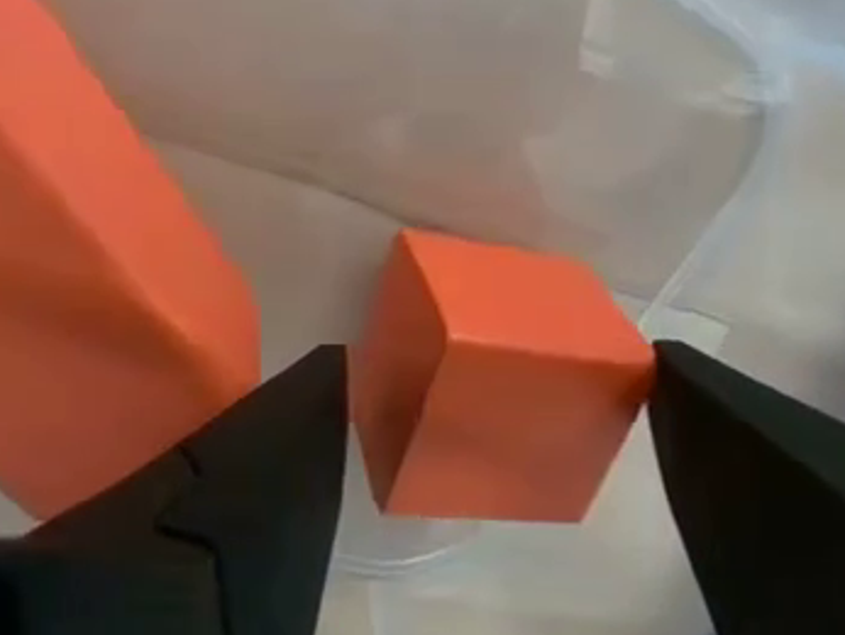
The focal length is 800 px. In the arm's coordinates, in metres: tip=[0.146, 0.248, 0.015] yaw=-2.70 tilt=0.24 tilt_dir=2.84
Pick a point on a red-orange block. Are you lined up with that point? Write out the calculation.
Red-orange block: pixel (501, 355)
Spot straight below the gripper: (511, 372)
Gap right in the image ≈ -0.004 m
Gap up in the image ≈ 0.010 m
Image right, in the arm's axes = (cos(yaw), sin(yaw)) = (cos(-2.70), sin(-2.70)) = (-0.904, -0.427)
Image up, in the arm's axes = (-sin(yaw), cos(yaw)) = (0.427, -0.904)
Move = gap right · image right + gap up · image up = -0.004 · (-0.904, -0.427) + 0.010 · (0.427, -0.904) = (0.008, -0.007) m
Target = tip + move = (0.146, 0.248) + (0.008, -0.007) = (0.154, 0.241) m
Distance to move = √(0.008² + (-0.007)²) = 0.011 m
Lined up (within 0.02 m)? 0.011 < 0.02, so yes
